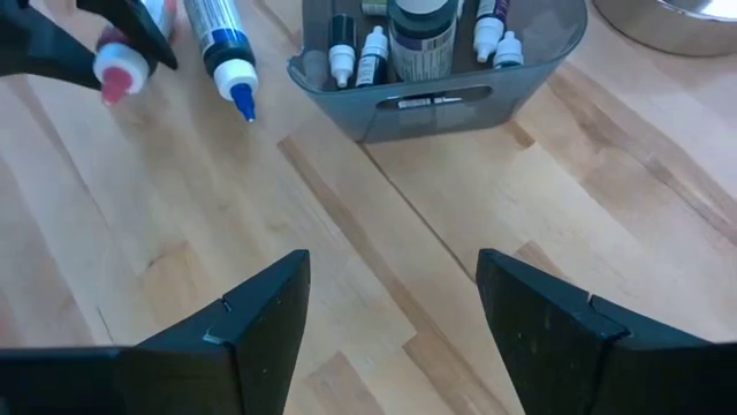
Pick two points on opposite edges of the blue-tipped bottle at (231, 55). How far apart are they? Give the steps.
Real size ≈ 3.3 cm
Opposite edges: (205, 65), (250, 49)
Apparent size = √((250 − 205)² + (65 − 49)²) = 48 px
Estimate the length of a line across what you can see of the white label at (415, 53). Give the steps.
Real size ≈ 3.3 cm
Opposite edges: (393, 58), (453, 47)
Apparent size = √((453 − 393)² + (58 − 47)²) = 61 px
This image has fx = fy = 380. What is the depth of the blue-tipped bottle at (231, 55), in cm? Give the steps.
Distance = focal length × real size / apparent size = 380 × 3.3 / 48 = 26.1 cm
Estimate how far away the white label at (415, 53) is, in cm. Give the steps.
Distance = focal length × real size / apparent size = 380 × 3.3 / 61 = 20.6 cm
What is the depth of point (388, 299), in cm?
22.9
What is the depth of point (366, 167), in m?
0.249
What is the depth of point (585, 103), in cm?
23.7
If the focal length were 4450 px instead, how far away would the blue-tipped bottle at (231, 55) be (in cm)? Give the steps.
Distance = focal length × real size / apparent size = 4450 × 3.3 / 48 = 305.9 cm
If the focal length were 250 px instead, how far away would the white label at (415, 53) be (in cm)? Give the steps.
Distance = focal length × real size / apparent size = 250 × 3.3 / 61 = 13.5 cm
